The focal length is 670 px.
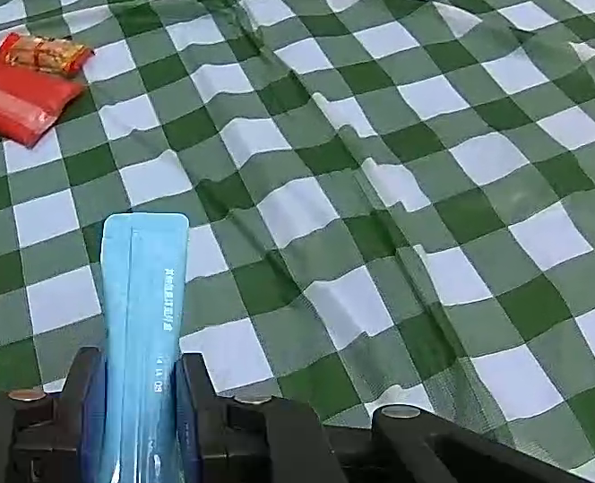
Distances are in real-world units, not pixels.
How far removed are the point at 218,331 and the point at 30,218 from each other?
12.2 cm

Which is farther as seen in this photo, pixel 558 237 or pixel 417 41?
pixel 417 41

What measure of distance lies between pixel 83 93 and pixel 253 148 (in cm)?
12.0

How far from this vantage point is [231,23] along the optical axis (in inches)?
16.05

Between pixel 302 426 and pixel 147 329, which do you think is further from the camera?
pixel 147 329

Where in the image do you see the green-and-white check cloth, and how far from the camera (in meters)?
(417, 56), 0.380 meters

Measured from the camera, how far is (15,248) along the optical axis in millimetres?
303

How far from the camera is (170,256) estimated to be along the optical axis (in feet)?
0.509

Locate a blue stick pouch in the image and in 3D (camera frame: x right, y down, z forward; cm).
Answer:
(145, 326), at (-3.2, 1.9, 14.2)

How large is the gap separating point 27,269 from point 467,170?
0.710 ft

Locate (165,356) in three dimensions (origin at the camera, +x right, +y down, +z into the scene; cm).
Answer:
(-2.7, 2.4, 13.8)

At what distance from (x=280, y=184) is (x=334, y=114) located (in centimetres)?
5.8

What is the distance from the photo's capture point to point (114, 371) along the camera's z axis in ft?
0.435

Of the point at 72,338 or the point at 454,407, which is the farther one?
the point at 72,338

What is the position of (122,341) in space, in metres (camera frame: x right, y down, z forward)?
(-0.037, 0.022, 0.138)

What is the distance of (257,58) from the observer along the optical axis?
383 mm

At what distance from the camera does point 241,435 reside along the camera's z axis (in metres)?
0.098

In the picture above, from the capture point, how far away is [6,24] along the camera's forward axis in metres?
0.423

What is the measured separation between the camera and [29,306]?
0.281 m
